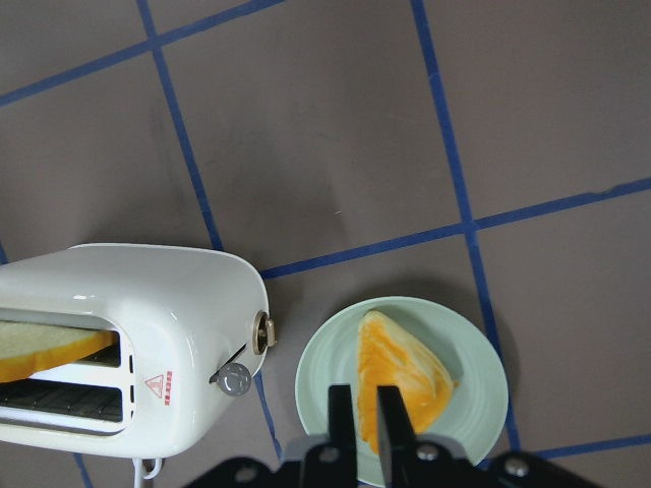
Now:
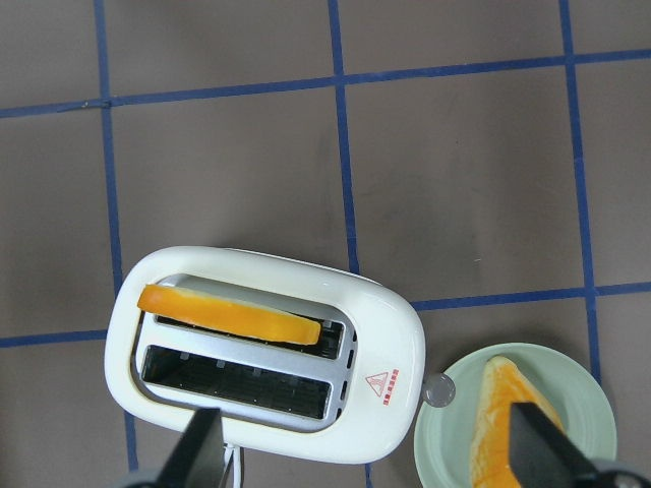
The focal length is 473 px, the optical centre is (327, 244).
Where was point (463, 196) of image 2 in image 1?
[310, 145]
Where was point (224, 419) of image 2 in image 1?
[37, 429]
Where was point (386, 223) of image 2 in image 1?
[236, 189]
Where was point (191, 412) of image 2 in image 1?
[7, 426]
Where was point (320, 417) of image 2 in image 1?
[121, 419]
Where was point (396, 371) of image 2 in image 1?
[170, 373]
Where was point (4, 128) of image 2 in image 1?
out of view
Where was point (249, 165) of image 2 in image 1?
[92, 154]
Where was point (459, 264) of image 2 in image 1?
[320, 220]
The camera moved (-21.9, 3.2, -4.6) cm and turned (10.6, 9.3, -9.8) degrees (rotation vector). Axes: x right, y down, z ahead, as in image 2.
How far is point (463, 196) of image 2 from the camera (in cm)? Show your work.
In image 1: (310, 145)
Lens distortion: small
Without the rotation = (310, 145) rotated by (-10.6, -9.3, 9.8) degrees = (243, 225)
Shift in x = 243 - 463 = -220 px
Pixels from centre = 243 - 327 = -84 px
Depth = (focal length · move right - pixels from centre · move ahead) / shift = (473 · (-21.9) - (-84) · (-4.6)) / (-220) = (-10358.7 - 386.4) / (-220) = -10745.1 / (-220) = 48.8 cm
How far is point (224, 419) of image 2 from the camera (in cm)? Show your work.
In image 1: (37, 429)
Lens distortion: small
Without the rotation = (37, 429) rotated by (-10.6, -9.3, 9.8) degrees = (-162, 500)
Shift in x = -162 - 224 = -386 px
Pixels from centre = -162 - 327 = -489 px
Depth = (focal length · move right - pixels from centre · move ahead) / shift = (473 · (-21.9) - (-489) · (-4.6)) / (-386) = (-10358.7 - 2249.4) / (-386) = -12608.1 / (-386) = 32.7 cm
